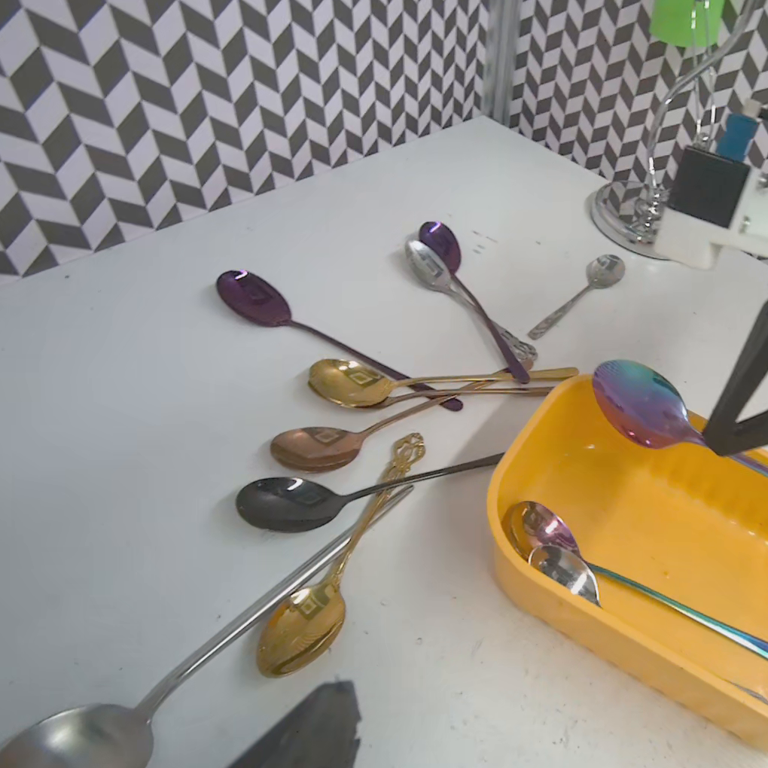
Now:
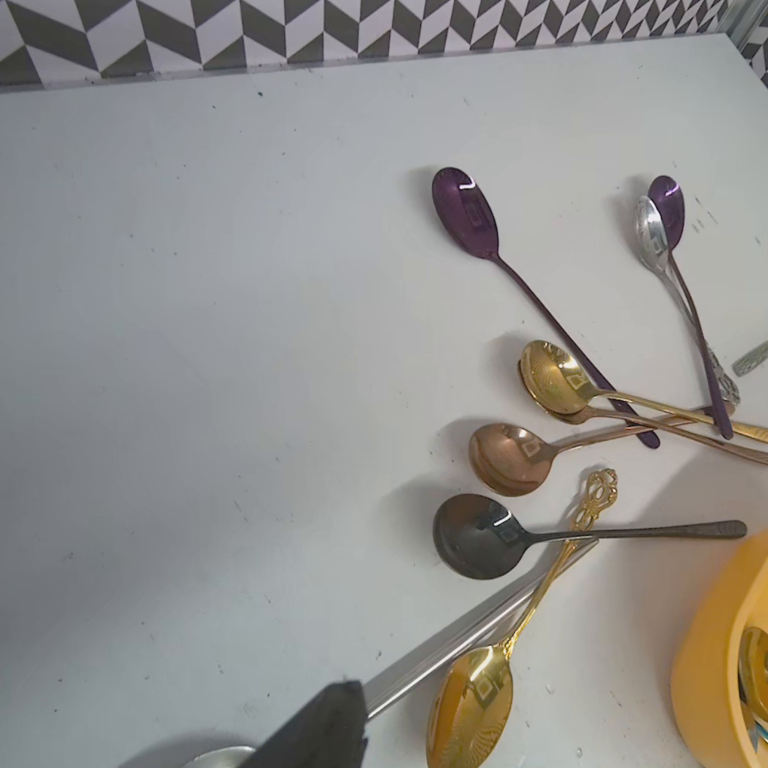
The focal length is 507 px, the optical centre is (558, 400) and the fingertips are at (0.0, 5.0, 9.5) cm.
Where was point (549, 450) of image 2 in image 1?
[354, 435]
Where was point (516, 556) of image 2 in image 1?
[328, 513]
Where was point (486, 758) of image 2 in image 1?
[319, 656]
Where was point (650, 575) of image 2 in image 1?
[469, 499]
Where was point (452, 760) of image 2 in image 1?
[281, 659]
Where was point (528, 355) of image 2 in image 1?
[320, 373]
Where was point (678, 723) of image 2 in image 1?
[510, 596]
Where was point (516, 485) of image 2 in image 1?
[318, 463]
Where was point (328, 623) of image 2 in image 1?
[168, 605]
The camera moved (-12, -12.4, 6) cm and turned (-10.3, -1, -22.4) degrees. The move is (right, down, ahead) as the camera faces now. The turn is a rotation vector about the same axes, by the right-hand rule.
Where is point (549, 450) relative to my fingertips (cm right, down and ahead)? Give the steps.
In image 1: (354, 435)
Lens distortion: small
Corrected for the turn = (354, 435) rotated by (10.3, 1, 22.4) degrees = (380, 266)
Disparity in y = 266 − 450 = -184 px
Pixels from centre = 266 − 400 = -134 px
Depth = (focal length × move down − pixels from centre × move ahead) ÷ disparity = (507 × (-12.4) − (-134) × 6) ÷ (-184) = (-6286.8 − (-804)) ÷ (-184) = -5482.8 ÷ (-184) = 29.8 cm
Right of the camera ≈ -0.6 cm
Down from the camera ≈ 2.8 cm
From the fingertips = (right, down, depth) − fingertips = (-0.6, 2.8, 29.8) − (0.0, 5.0, 9.5) = (-0.6, -2.2, 20.3) cm
Would closing now pinch that exact spot? no
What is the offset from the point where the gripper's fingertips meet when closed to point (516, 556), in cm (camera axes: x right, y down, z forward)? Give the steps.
In image 1: (328, 513)
Lens distortion: small
Corrected for the turn = (328, 513) rotated by (10.3, 1, 22.4) degrees = (332, 330)
Disparity in y = 330 − 556 = -226 px
Pixels from centre = 330 − 400 = -70 px
Depth = (focal length × move down − pixels from centre × move ahead) ÷ disparity = (507 × (-12.4) − (-70) × 6) ÷ (-226) = (-6286.8 − (-420)) ÷ (-226) = -5866.8 ÷ (-226) = 26.0 cm
Right of the camera ≈ -2.2 cm
Down from the camera ≈ 7.5 cm
From the fingertips = (right, down, depth) − fingertips = (-2.2, 7.5, 26.0) − (0.0, 5.0, 9.5) = (-2.2, 2.5, 16.5) cm
Would closing now pinch that exact spot? no
